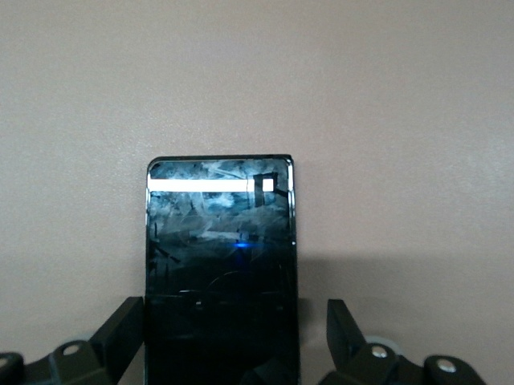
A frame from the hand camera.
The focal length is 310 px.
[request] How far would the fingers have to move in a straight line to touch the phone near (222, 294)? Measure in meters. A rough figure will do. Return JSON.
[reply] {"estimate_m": 0.02}
